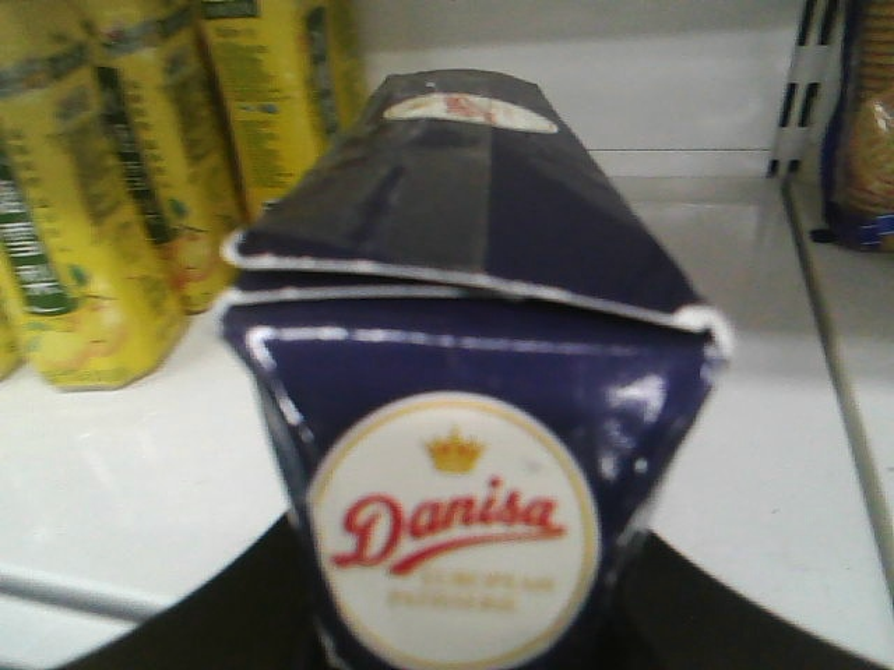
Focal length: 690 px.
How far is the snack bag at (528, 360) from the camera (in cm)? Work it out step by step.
Actual span: about 4.4 cm
Edges: (272, 440), (705, 305)
Span in the image = sqrt((705 - 272)^2 + (440 - 305)^2) = 454 px
Depth = focal length * actual span / span in the image = 690 * 4.4 / 454 = 6.7 cm
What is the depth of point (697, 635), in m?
0.063
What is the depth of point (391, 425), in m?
0.058
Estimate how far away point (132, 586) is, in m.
0.241
